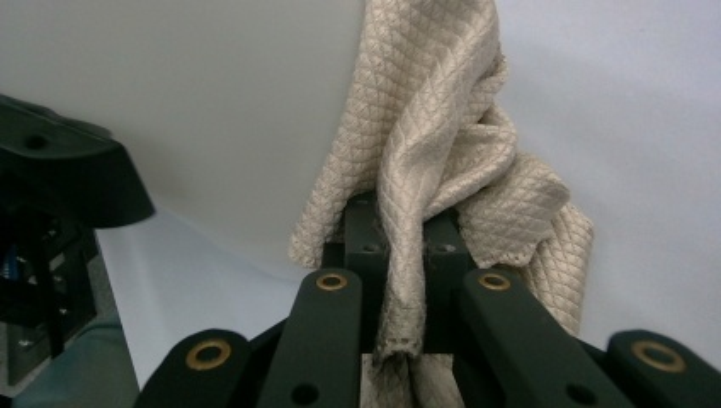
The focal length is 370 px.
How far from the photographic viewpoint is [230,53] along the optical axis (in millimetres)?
86

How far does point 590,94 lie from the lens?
0.451 feet

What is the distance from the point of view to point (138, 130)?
0.098 metres

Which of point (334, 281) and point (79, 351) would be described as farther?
point (79, 351)

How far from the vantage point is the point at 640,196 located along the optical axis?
0.114 m

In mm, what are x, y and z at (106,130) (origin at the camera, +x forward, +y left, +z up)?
(111, 77, 22)

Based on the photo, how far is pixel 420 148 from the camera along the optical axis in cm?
8.6

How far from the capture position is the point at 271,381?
50 millimetres

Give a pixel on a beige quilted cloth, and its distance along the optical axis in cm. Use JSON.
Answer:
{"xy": [441, 160], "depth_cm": 8.9}

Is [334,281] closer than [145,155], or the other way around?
[334,281]

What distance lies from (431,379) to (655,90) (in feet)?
0.420

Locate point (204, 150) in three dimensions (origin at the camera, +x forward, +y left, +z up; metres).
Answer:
(0.097, 0.041, 0.014)

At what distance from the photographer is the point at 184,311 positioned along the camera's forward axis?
6.06 inches

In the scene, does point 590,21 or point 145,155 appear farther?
point 590,21

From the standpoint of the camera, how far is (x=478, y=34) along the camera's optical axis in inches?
3.28

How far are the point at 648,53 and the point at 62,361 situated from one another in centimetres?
45.0

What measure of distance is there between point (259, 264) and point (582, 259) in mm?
109

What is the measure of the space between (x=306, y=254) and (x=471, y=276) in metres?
0.047
